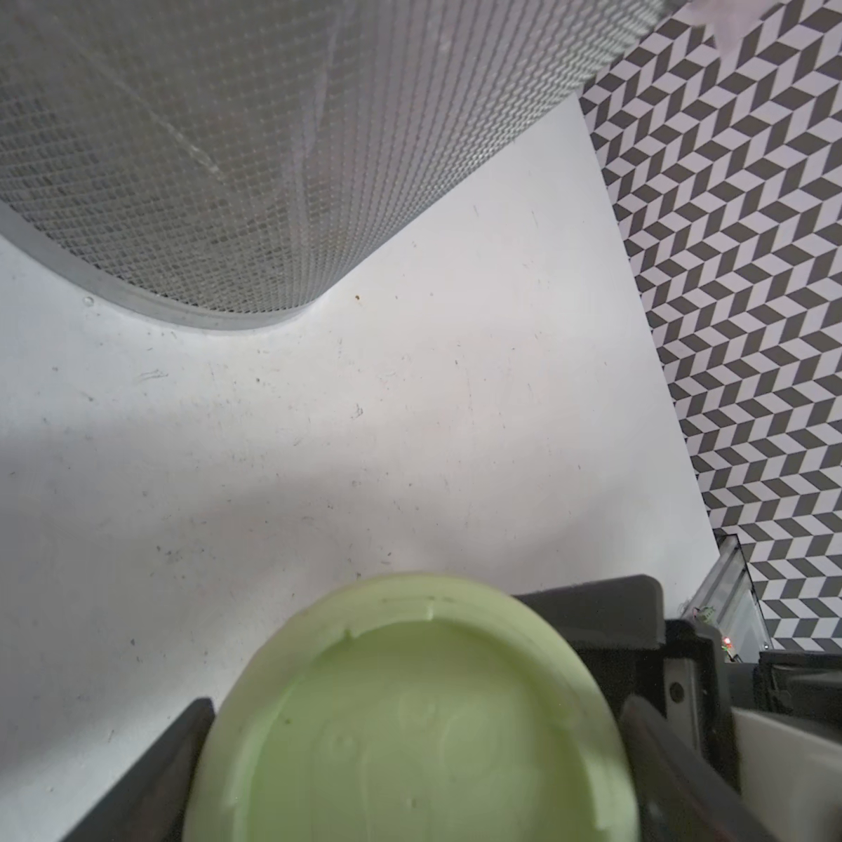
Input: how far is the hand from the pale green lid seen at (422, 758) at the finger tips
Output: 1.3 cm.
